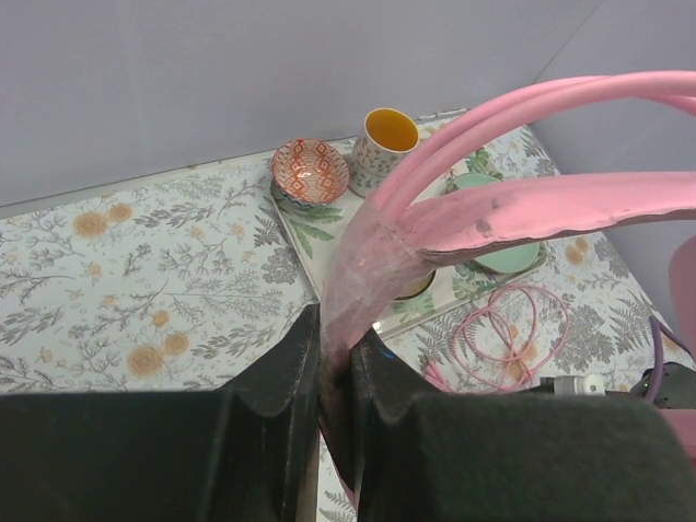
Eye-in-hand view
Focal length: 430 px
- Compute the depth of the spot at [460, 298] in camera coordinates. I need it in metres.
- Roughly 0.692 metres
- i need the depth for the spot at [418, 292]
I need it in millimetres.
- Roughly 600 millimetres
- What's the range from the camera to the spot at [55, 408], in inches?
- Roughly 1.3 inches
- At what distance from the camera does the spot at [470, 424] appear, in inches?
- Roughly 1.3 inches
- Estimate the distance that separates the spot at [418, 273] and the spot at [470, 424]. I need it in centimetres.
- Roughly 7.3 centimetres
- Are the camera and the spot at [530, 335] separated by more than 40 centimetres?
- Yes
